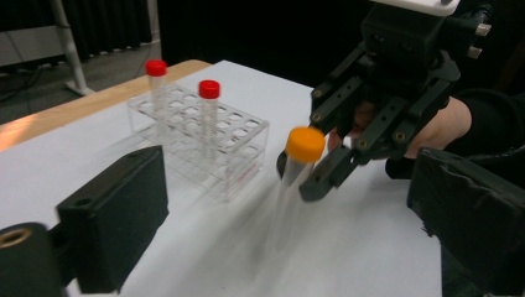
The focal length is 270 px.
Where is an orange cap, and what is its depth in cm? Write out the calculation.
Pixel: (305, 145)
Endpoints: (287, 140), (323, 149)
Apparent span = √((323 − 287)² + (149 − 140)²) = 37 px
Real span ≈ 2.0 cm
Depth = focal length × real span / apparent span = 270 × 2.0 / 37 = 14.6 cm
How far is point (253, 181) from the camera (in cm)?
33.9
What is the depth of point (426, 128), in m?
0.20
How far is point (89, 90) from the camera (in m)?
1.64
